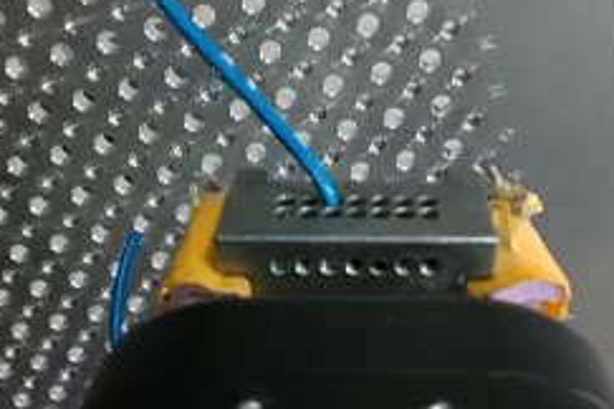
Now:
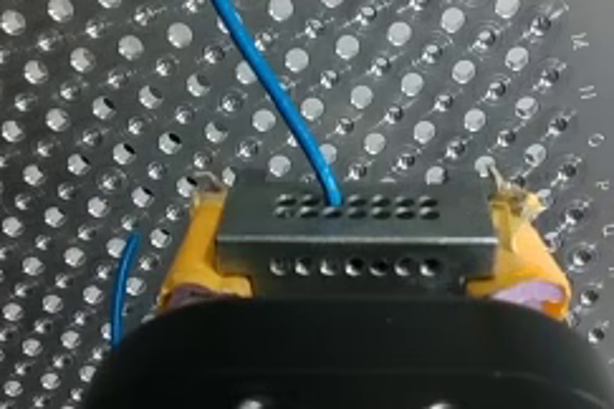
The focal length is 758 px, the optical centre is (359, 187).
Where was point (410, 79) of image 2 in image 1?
[331, 80]
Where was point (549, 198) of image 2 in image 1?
hidden
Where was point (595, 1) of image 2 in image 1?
[504, 2]
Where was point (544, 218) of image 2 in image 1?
hidden
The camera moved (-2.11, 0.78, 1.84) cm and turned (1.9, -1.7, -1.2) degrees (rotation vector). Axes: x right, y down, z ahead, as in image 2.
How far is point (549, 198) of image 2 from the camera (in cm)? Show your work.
In image 1: hidden, so can't triangulate
Depth ≈ 34.0 cm
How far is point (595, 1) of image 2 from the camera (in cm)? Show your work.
In image 1: (504, 2)
Lens distortion: small
Without the rotation = (504, 2) rotated by (-1.9, 1.7, 1.2) degrees = (530, 31)
Parallax in x = 530 − 595 = -65 px
Pixels from centre = 530 − 359 = 171 px
Depth = (focal length × move right − pixels from centre × move ahead) / parallax = (758 × (-2.11) − 171 × 1.84) / (-65) = (-1599.38 − 314.64) / (-65) = -1914.02 / (-65) = 29.4 cm
